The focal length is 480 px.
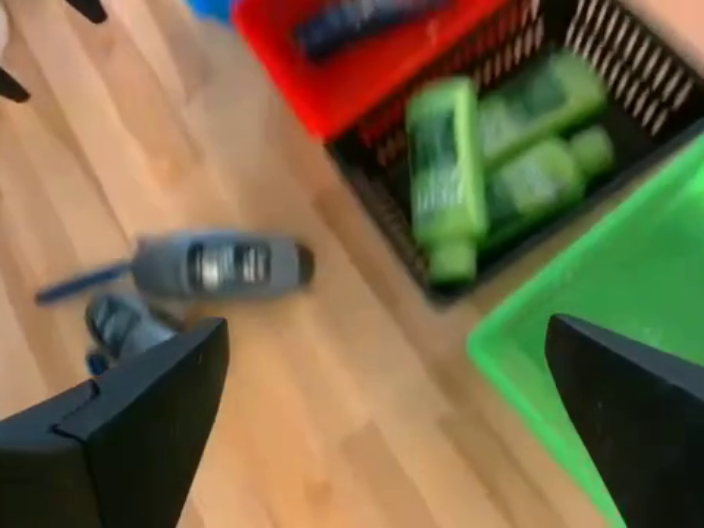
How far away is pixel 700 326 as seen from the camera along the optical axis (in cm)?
23.2

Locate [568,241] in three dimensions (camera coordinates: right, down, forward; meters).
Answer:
(0.117, -0.012, 0.258)

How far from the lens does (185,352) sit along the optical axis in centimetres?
8.5

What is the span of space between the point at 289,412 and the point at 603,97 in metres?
0.249

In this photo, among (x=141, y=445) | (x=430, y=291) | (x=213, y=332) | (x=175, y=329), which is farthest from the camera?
(x=175, y=329)

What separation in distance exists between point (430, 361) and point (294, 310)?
9.2 centimetres

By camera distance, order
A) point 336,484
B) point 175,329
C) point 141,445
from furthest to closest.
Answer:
point 175,329
point 336,484
point 141,445

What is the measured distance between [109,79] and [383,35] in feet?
0.762

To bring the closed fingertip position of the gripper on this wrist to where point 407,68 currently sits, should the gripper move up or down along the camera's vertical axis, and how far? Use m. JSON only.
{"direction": "up", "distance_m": 0.117}

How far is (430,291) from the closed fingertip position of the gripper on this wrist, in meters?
0.119

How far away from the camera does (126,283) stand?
0.351 meters

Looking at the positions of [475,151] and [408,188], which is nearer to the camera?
[475,151]

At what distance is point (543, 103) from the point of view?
0.800ft

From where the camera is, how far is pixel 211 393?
95mm

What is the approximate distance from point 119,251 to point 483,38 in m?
0.288

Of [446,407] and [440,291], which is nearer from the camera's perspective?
[440,291]

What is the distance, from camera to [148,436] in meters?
0.072

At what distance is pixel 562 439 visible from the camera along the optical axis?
0.667ft

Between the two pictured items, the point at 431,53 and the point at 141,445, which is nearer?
the point at 141,445

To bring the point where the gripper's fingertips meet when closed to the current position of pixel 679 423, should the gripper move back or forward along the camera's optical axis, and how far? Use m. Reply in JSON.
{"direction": "back", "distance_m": 0.039}

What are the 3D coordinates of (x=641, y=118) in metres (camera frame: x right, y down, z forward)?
(0.150, -0.076, 0.245)

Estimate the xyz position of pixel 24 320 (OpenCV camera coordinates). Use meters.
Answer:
(-0.263, 0.045, 0.381)

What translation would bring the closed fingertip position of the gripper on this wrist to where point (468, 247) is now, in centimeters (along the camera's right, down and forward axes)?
(4.4, -2.6, 11.6)

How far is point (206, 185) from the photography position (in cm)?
34.1

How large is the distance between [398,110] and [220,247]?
13.1 centimetres

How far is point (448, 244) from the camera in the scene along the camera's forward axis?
0.745ft

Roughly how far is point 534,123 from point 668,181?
0.071 meters
